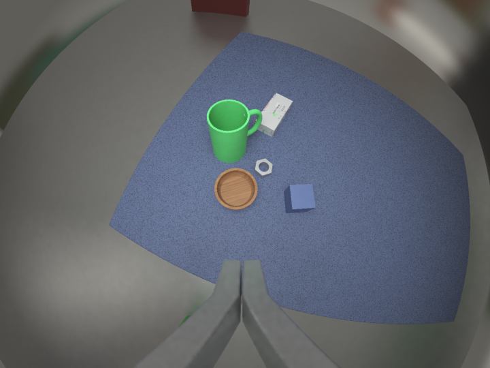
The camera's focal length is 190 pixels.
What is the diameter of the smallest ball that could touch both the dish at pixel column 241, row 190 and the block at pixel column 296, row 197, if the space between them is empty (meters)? 0.055 m
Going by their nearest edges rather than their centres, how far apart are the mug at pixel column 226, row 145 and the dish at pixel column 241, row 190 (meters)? 0.022 m
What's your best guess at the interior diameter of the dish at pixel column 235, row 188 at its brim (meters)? 0.070 m
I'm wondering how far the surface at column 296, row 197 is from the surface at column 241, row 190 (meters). 0.104 m
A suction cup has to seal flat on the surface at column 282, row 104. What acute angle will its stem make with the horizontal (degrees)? 90°
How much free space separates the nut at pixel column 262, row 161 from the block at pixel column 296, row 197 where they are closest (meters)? 0.042 m
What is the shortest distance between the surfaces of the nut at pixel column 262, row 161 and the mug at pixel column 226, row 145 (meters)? 0.031 m
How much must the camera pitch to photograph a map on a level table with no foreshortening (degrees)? 18°
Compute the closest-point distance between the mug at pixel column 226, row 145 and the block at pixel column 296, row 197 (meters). 0.109 m
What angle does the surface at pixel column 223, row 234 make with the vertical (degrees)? 90°
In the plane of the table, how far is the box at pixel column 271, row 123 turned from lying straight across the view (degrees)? 60°
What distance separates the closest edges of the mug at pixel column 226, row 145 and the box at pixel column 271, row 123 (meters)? 0.018 m
